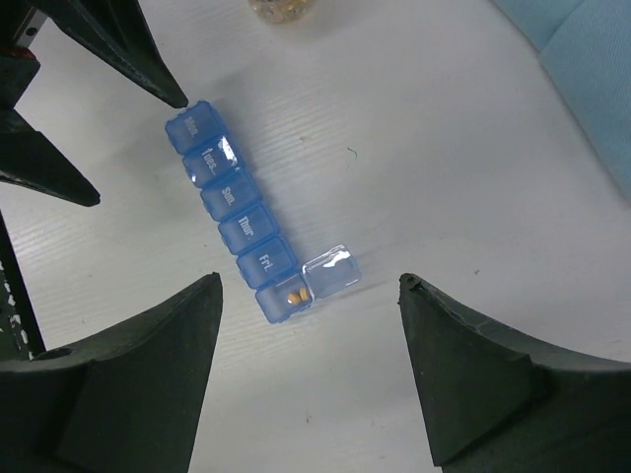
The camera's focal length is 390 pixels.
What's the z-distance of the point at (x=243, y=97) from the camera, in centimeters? 29.8
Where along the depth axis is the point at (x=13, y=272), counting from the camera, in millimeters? 335
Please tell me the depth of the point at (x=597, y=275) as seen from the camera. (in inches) 10.4
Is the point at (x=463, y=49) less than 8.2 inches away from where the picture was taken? no
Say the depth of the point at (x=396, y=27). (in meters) 0.279
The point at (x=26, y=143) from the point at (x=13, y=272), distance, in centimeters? 16.5
